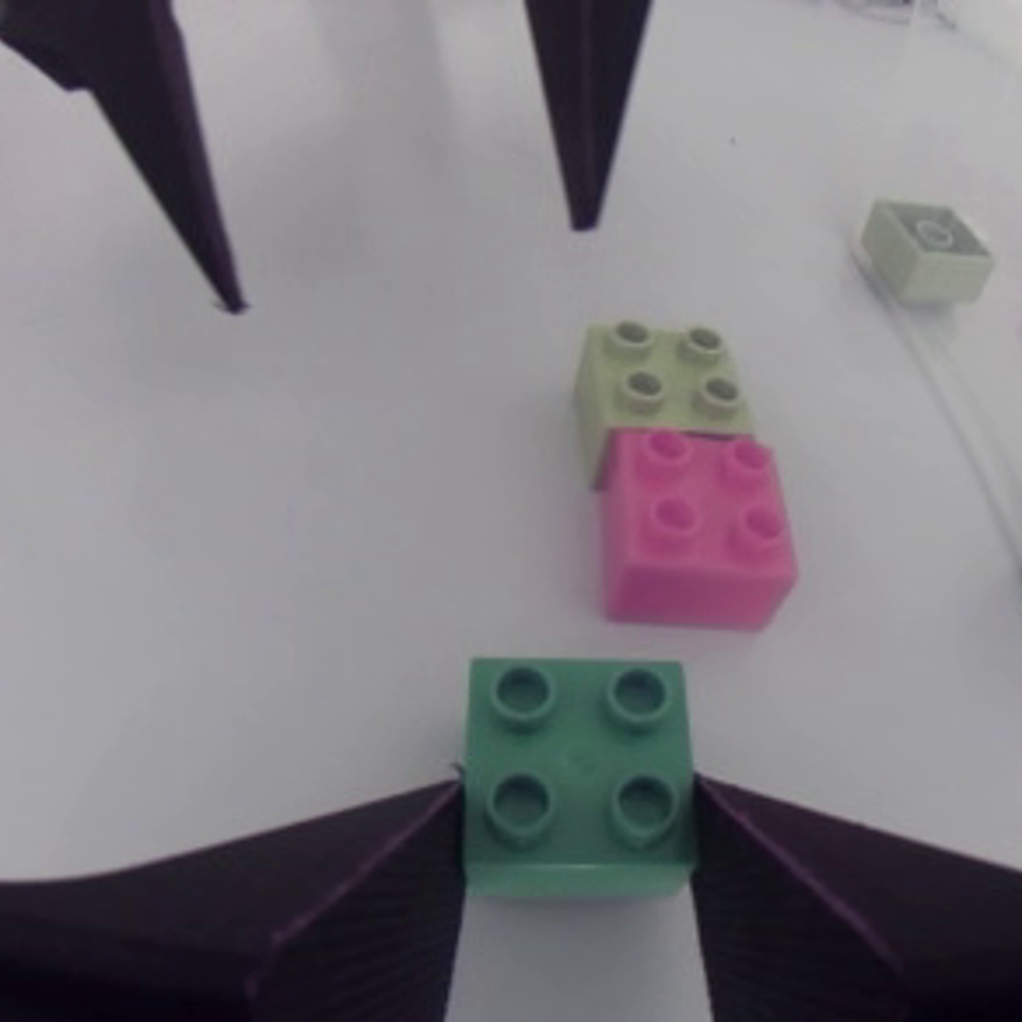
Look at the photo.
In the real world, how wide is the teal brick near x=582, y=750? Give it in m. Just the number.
0.030
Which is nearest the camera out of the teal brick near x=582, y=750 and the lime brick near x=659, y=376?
teal brick
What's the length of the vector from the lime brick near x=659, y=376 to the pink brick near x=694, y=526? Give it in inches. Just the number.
1.5
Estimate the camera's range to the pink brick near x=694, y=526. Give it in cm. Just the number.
13.5
